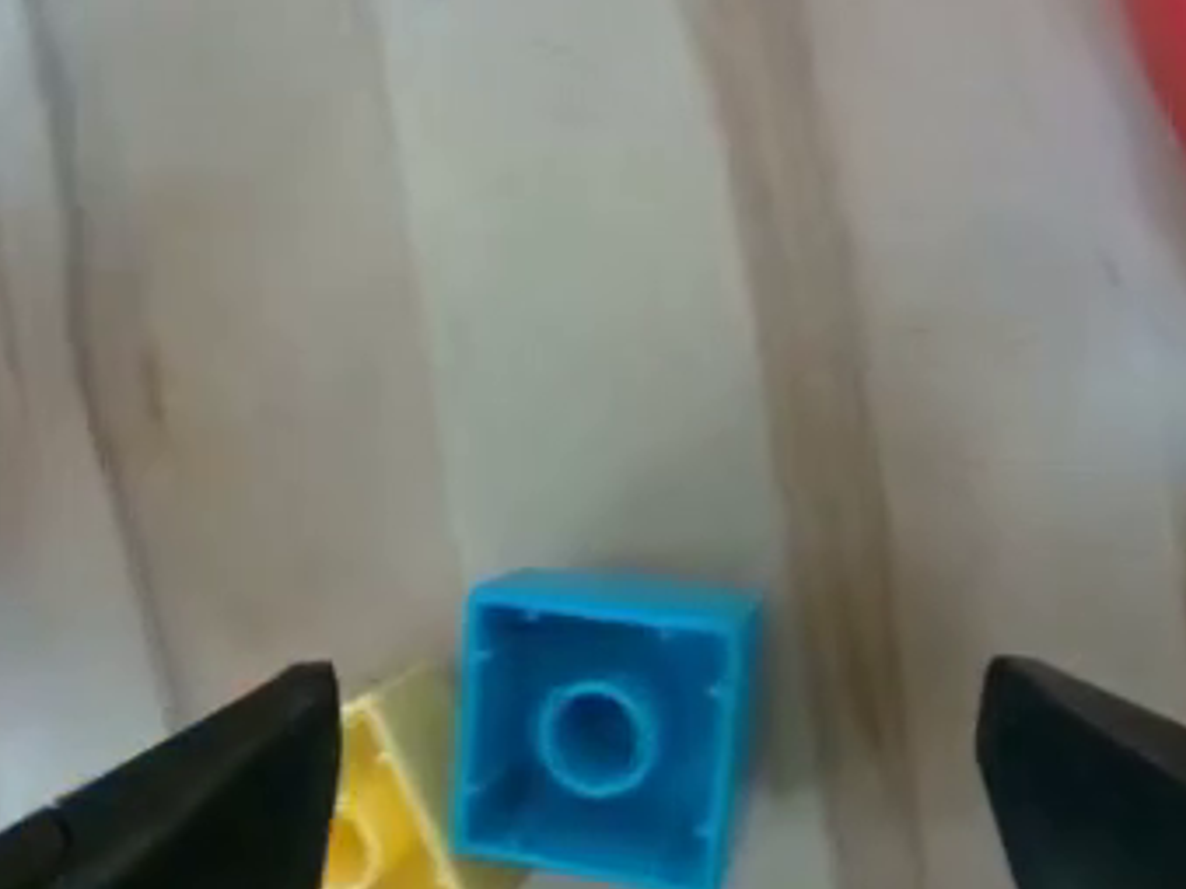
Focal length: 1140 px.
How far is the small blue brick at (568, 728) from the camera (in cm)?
12.8
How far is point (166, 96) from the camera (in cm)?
16.1
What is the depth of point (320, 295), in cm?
15.7
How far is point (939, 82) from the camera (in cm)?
13.0
